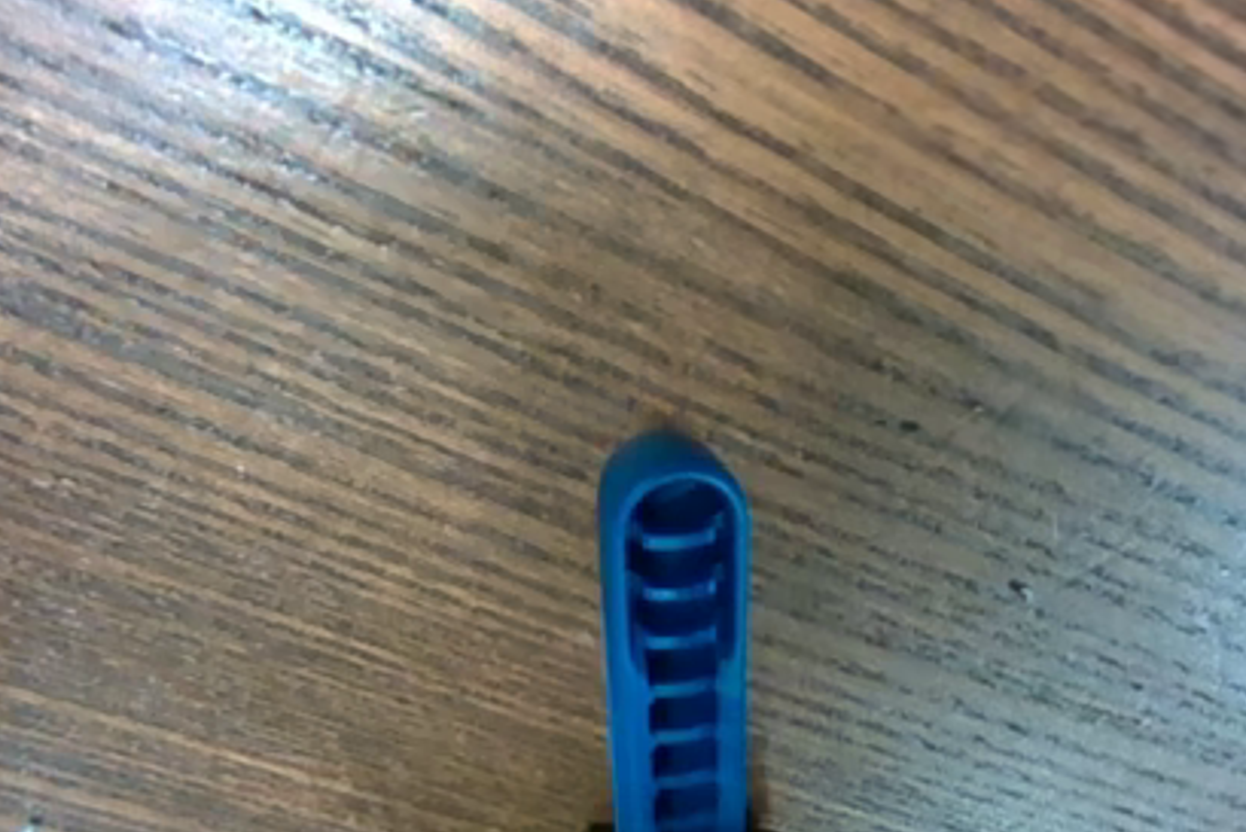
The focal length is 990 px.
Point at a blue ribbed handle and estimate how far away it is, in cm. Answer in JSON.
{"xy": [674, 522], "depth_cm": 8.0}
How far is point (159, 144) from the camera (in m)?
0.071
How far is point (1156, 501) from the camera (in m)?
0.087
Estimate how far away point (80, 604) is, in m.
0.085
